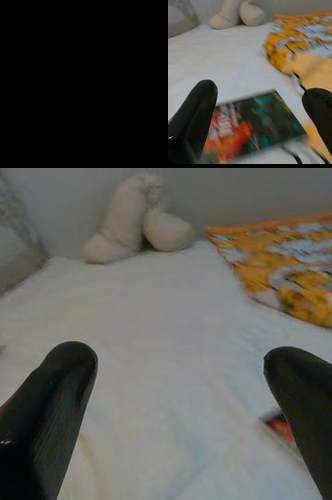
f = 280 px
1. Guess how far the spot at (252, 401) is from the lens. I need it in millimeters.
I'd say 384 mm.
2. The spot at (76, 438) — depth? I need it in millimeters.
I'd estimate 89 mm.
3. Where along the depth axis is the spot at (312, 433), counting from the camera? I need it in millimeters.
The depth is 79 mm.
